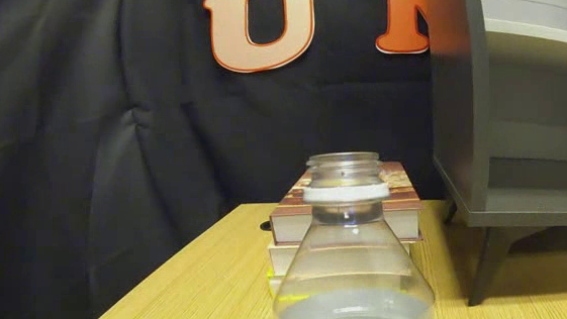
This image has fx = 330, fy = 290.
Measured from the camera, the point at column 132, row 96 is 81.2 cm away.
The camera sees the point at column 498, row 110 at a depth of 42.4 cm.
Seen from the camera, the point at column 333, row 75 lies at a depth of 70.0 cm.
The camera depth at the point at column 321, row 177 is 12.0 cm.
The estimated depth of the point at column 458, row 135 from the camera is 31.1 cm.
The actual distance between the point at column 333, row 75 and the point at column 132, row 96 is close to 53.1 cm.
